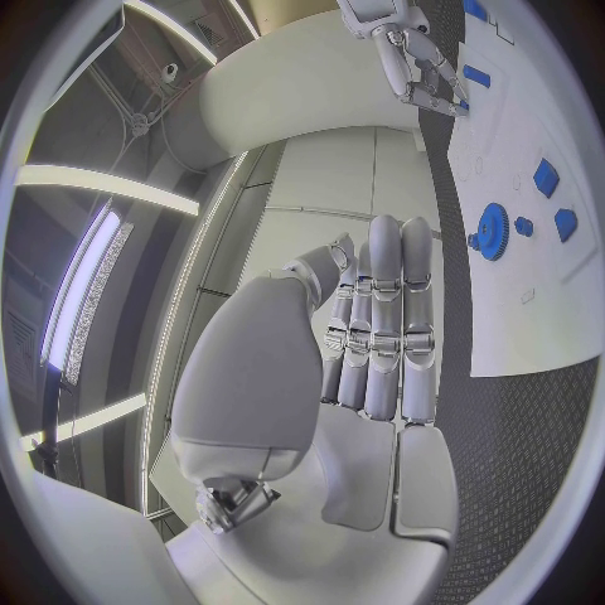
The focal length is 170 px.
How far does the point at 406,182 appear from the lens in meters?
1.009

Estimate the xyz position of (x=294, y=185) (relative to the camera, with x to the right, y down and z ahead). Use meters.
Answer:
(-0.092, -0.760, 1.249)

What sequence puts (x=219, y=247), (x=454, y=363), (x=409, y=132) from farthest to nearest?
(x=219, y=247)
(x=409, y=132)
(x=454, y=363)

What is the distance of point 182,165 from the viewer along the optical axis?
1369 mm

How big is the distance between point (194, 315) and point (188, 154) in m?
1.388

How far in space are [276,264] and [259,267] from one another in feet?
0.455

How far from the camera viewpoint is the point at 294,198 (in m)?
1.226

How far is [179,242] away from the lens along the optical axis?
1.391m

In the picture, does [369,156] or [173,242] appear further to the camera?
[173,242]

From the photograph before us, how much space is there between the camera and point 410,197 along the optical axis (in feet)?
3.232

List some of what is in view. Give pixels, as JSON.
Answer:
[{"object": "gear", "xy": [489, 230]}, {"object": "board", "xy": [517, 316]}]

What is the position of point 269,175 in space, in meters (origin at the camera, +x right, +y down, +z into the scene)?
(-0.474, -1.330, 1.952)

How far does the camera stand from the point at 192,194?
1.521 meters

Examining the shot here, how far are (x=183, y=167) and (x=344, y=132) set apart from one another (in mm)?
1729

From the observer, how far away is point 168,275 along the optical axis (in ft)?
4.313

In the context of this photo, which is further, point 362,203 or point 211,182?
point 211,182

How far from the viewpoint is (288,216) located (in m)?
1.213

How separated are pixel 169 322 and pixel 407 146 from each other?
230.7 cm
